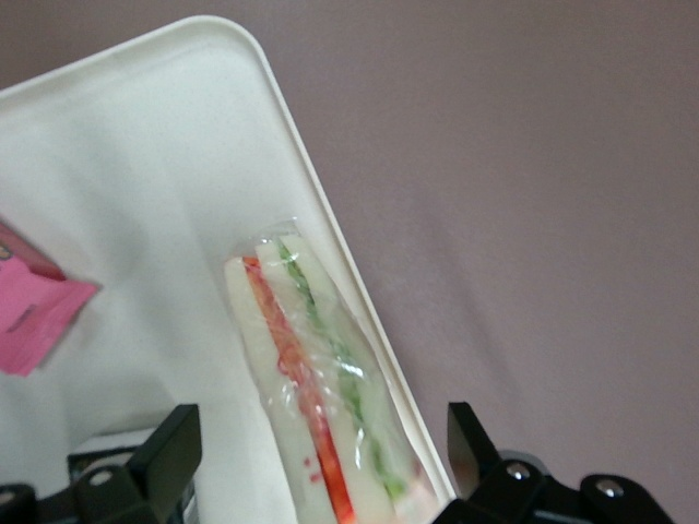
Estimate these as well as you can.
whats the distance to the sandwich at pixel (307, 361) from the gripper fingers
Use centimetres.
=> The fingertips are 3.6 centimetres from the sandwich at pixel (307, 361).
